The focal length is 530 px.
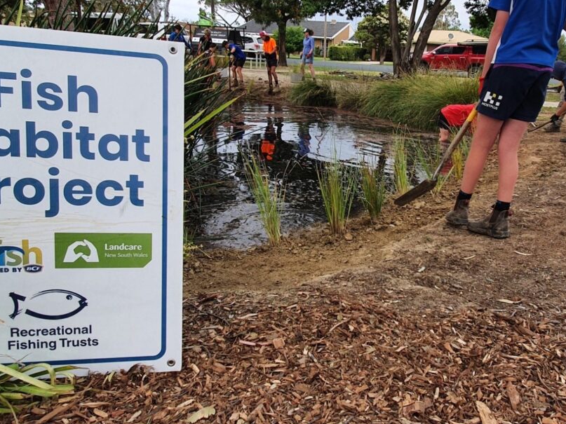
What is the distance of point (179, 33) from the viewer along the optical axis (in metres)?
3.96

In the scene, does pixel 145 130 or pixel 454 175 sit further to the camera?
pixel 454 175

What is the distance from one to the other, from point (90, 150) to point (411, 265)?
1.86 meters

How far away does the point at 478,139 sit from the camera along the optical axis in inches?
133

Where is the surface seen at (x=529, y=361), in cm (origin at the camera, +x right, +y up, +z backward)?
(87, -53, -193)

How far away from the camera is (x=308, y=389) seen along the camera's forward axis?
1676 mm

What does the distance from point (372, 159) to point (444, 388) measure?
5703mm

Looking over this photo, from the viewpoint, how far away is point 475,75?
1154 centimetres

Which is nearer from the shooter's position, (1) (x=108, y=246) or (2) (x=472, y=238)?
(1) (x=108, y=246)

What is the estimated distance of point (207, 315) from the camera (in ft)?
7.02

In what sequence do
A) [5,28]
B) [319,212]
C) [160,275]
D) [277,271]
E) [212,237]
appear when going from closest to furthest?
[5,28] → [160,275] → [277,271] → [212,237] → [319,212]

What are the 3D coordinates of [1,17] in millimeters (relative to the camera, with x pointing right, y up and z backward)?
(-1715, 1190, -3079)

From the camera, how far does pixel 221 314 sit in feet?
7.07

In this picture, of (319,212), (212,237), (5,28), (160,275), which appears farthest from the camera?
(319,212)

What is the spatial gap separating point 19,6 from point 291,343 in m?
1.97

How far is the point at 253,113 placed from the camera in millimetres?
11979

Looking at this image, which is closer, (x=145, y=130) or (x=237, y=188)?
(x=145, y=130)

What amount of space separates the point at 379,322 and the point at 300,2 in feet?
108

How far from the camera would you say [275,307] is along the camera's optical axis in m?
2.21

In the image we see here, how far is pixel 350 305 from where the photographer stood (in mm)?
2190

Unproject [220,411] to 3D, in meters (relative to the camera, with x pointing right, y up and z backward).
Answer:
(-0.19, -0.59, -1.55)

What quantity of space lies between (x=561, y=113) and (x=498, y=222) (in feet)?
17.6

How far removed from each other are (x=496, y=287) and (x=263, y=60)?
3100cm
